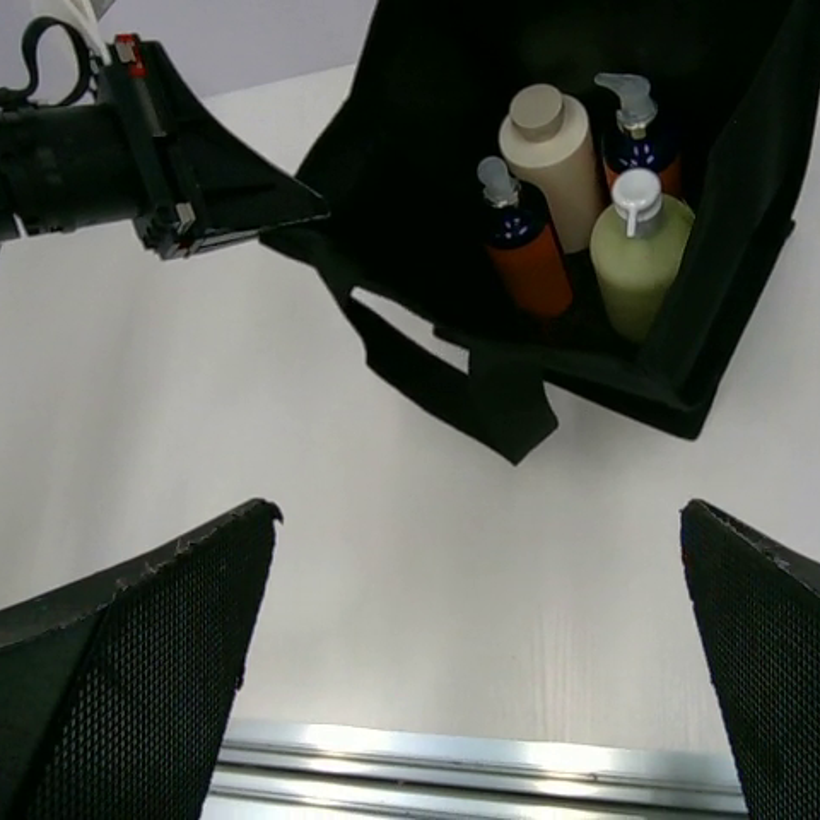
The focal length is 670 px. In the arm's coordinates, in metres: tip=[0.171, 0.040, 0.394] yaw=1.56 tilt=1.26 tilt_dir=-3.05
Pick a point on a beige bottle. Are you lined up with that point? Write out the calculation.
Beige bottle: pixel (545, 137)
Going straight down, the gripper lands at: (625, 624)
Error right in the image ≈ -0.024 m
Error up in the image ≈ 0.332 m
Image right, in the arm's axes = (cos(yaw), sin(yaw)) = (cos(1.56), sin(1.56)) = (0.011, 1.000)
Image up, in the arm's axes = (-sin(yaw), cos(yaw)) = (-1.000, 0.011)
Move = error right × image right + error up × image up = -0.024 × (0.011, 1.000) + 0.332 × (-1.000, 0.011) = (-0.332, -0.020) m
Goal = tip + move = (0.171, 0.040) + (-0.332, -0.020) = (-0.161, 0.020) m
Distance to move = √((-0.332)² + (-0.020)²) = 0.333 m
Lined up (within 0.02 m)? 0.333 ≥ 0.02, so no
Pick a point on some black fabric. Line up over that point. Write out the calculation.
Black fabric: pixel (735, 67)
Going straight down, the gripper lands at: (625, 624)
Error right in the image ≈ 0.102 m
Error up in the image ≈ 0.299 m
Image right, in the arm's axes = (cos(yaw), sin(yaw)) = (cos(1.56), sin(1.56)) = (0.011, 1.000)
Image up, in the arm's axes = (-sin(yaw), cos(yaw)) = (-1.000, 0.011)
Move = error right × image right + error up × image up = 0.102 × (0.011, 1.000) + 0.299 × (-1.000, 0.011) = (-0.298, 0.105) m
Goal = tip + move = (0.171, 0.040) + (-0.298, 0.105) = (-0.127, 0.145) m
Distance to move = √((-0.298)² + 0.105²) = 0.316 m
Lined up before moving (within 0.02 m)? 0.316 ≥ 0.02, so no
